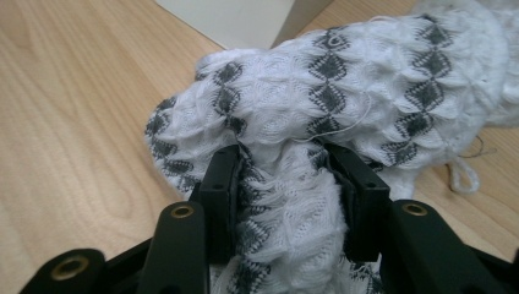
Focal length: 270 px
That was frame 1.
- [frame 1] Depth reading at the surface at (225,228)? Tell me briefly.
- 6.9 centimetres.
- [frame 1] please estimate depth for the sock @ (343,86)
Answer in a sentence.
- It's roughly 8.4 centimetres from the lens.
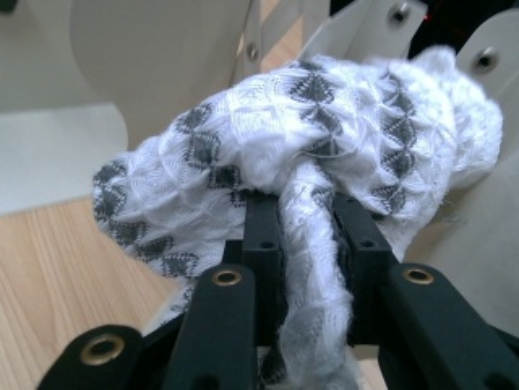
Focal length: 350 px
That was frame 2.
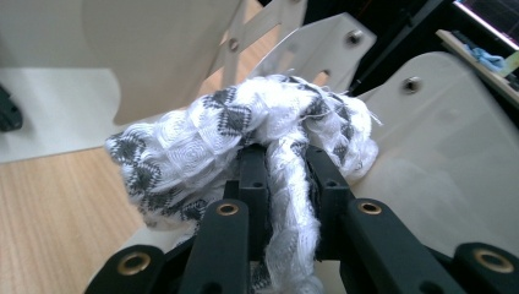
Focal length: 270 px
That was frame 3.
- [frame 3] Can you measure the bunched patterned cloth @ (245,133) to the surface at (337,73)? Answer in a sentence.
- They're about 9.4 centimetres apart.
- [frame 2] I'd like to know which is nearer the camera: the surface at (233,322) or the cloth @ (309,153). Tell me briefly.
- The surface at (233,322), by the look of it.
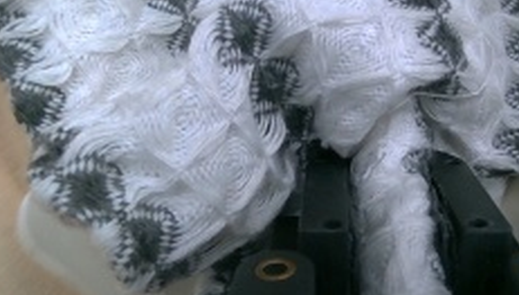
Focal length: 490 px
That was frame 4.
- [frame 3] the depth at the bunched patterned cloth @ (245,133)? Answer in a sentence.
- It's 9.2 centimetres away.
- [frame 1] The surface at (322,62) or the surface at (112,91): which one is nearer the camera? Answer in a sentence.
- That would be the surface at (322,62).
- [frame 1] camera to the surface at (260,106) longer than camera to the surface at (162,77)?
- no
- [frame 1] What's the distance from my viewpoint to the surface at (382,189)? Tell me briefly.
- Maybe 6.9 centimetres.
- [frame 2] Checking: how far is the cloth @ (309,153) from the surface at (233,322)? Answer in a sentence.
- It's about 4.9 centimetres.
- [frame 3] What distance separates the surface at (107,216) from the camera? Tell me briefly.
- Close to 17.2 centimetres.
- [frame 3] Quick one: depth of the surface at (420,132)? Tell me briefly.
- 15.3 centimetres, roughly.
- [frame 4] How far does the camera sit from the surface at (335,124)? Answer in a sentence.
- The depth is 8.7 centimetres.
